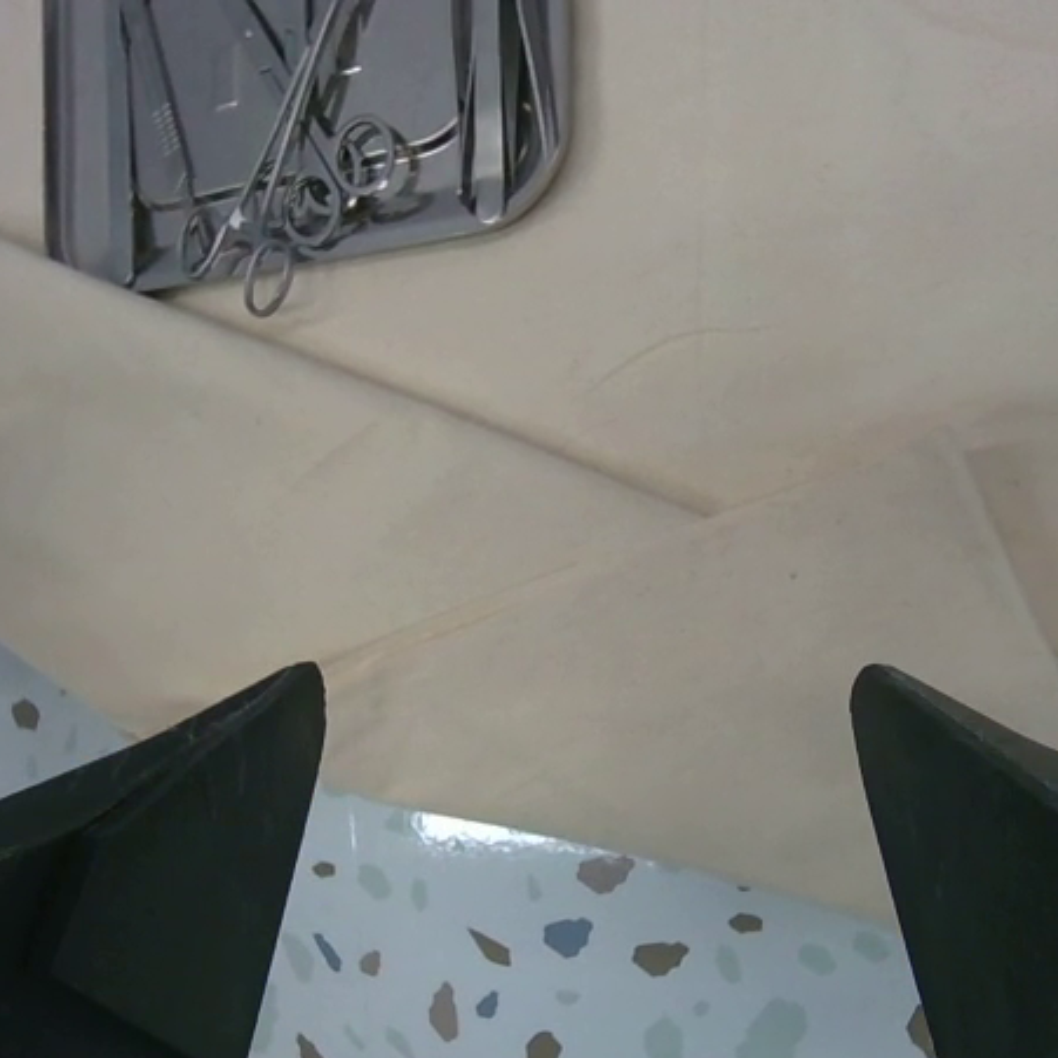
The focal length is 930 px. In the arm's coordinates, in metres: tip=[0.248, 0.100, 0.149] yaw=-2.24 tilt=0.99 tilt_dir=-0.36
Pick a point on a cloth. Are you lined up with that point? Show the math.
Cloth: pixel (855, 235)
Spot straight below the gripper: (791, 658)
Offset right in the image: about 0.021 m
Offset up in the image: about 0.123 m
Image right, in the arm's axes = (cos(yaw), sin(yaw)) = (cos(-2.24), sin(-2.24)) = (-0.620, -0.784)
Image up, in the arm's axes = (-sin(yaw), cos(yaw)) = (0.784, -0.620)
Move = offset right * image right + offset up * image up = 0.021 * (-0.620, -0.784) + 0.123 * (0.784, -0.620) = (0.083, -0.093) m
Target = tip + move = (0.248, 0.100) + (0.083, -0.093) = (0.331, 0.007) m
Distance to move = sqrt(0.083^2 + (-0.093)^2) = 0.125 m
Lined up (within 0.02 m)? 0.125 >= 0.02, so no
